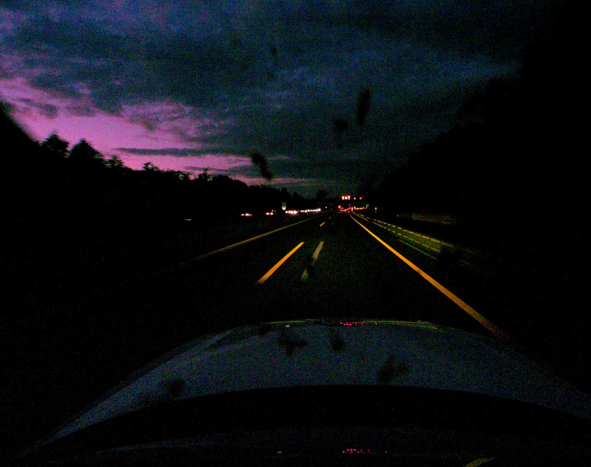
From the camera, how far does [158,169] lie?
8328cm

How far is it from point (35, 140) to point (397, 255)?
13.6 meters

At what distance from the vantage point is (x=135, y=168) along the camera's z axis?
256 feet

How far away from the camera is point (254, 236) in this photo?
55.0 ft

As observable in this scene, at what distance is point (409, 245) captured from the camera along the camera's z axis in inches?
431

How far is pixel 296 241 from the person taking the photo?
1368cm

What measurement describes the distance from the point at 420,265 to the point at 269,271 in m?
3.75

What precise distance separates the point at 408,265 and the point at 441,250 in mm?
1609

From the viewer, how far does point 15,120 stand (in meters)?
11.0

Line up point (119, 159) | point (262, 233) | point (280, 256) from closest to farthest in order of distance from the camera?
point (280, 256)
point (262, 233)
point (119, 159)

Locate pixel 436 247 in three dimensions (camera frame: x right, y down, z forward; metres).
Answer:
(4.38, 0.45, 8.73)

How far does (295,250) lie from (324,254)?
59.5 inches

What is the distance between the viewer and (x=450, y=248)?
7.52 metres

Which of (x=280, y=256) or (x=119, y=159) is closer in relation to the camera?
(x=280, y=256)

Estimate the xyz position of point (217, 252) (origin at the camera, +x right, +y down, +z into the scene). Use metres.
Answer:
(-2.66, 0.62, 10.83)

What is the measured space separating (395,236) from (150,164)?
73693 millimetres

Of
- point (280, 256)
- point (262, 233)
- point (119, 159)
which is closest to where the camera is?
point (280, 256)

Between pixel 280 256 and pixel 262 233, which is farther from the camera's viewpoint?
pixel 262 233

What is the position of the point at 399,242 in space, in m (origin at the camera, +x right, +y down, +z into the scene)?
(4.41, 0.39, 12.04)

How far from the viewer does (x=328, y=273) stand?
683 cm

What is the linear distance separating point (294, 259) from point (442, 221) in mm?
12093

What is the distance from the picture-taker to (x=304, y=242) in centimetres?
1332
